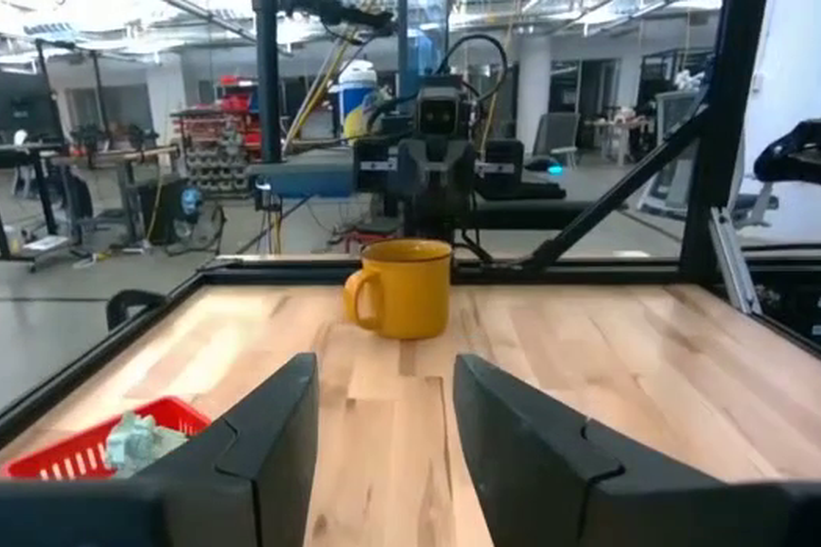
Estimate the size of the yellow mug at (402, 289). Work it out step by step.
True span ≈ 12.0 cm
Edges: (343, 289), (448, 289)
Span in pixels = 448 - 343 = 105 px
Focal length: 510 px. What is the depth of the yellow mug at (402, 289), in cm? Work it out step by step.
Depth = focal length * true span / span in pixels = 510 * 12.0 / 105 = 58.3 cm
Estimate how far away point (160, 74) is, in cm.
434.5
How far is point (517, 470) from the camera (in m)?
0.08
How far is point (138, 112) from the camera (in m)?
4.44
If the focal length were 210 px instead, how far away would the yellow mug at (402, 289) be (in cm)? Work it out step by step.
Depth = focal length * true span / span in pixels = 210 * 12.0 / 105 = 24.0 cm
